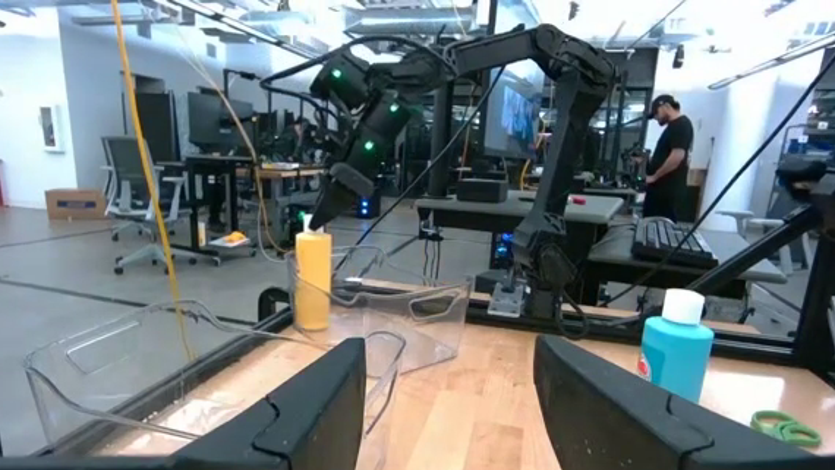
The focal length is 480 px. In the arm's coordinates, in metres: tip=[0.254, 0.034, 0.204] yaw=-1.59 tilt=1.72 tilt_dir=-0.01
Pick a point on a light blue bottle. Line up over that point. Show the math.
Light blue bottle: at (677, 337)
Where the gripper would land: below the picture
Gap right in the picture ≈ 0.207 m
Gap up in the picture ≈ 0.249 m
Picture right, in the arm's axes = (cos(yaw), sin(yaw)) = (cos(-1.59), sin(-1.59)) = (-0.019, -1.000)
Picture up, in the arm's axes = (-sin(yaw), cos(yaw)) = (1.000, -0.019)
Move = gap right * picture right + gap up * picture up = 0.207 * (-0.019, -1.000) + 0.249 * (1.000, -0.019) = (0.245, -0.212) m
Goal = tip + move = (0.254, 0.034) + (0.245, -0.212) = (0.499, -0.178) m
Length of the move = sqrt(0.245^2 + (-0.212)^2) = 0.324 m
Lined up before moving (within 0.02 m)? 0.324 >= 0.02, so no
